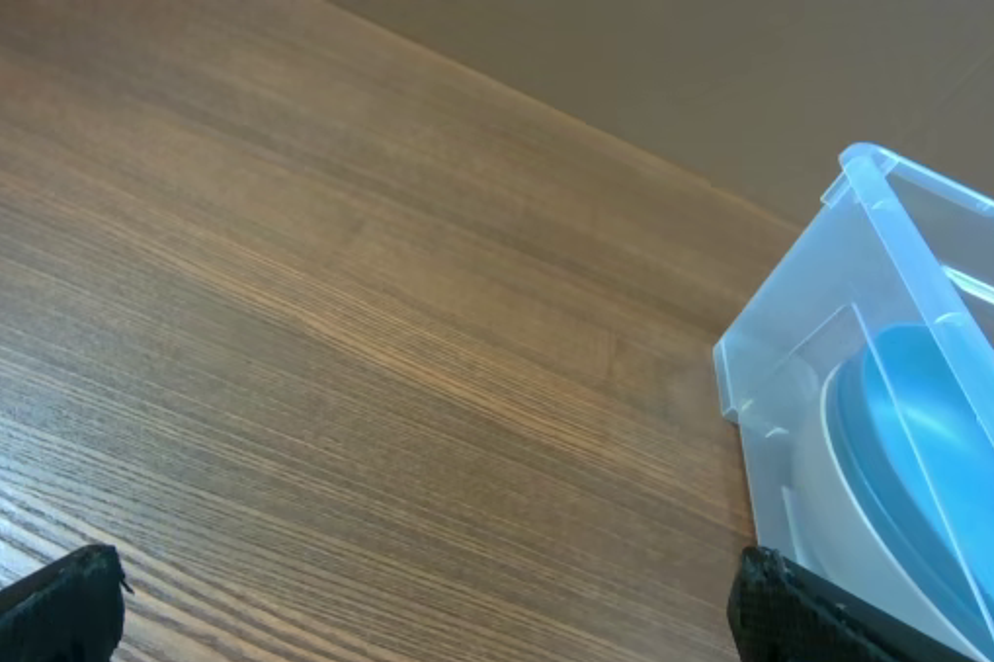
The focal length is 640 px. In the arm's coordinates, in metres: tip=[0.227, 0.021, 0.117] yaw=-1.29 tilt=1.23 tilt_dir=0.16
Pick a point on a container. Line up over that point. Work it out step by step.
Container: at (887, 342)
Going straight down, the gripper lands: below the picture
Offset right in the picture ≈ 0.209 m
Offset up in the picture ≈ 0.141 m
Picture right, in the arm's axes = (cos(yaw), sin(yaw)) = (cos(-1.29), sin(-1.29)) = (0.277, -0.961)
Picture up, in the arm's axes = (-sin(yaw), cos(yaw)) = (0.961, 0.277)
Move = offset right * picture right + offset up * picture up = 0.209 * (0.277, -0.961) + 0.141 * (0.961, 0.277) = (0.193, -0.162) m
Goal = tip + move = (0.227, 0.021) + (0.193, -0.162) = (0.420, -0.141) m
Distance to move = sqrt(0.193^2 + (-0.162)^2) = 0.252 m
Lined up before moving (within 0.02 m)? 0.252 >= 0.02, so no
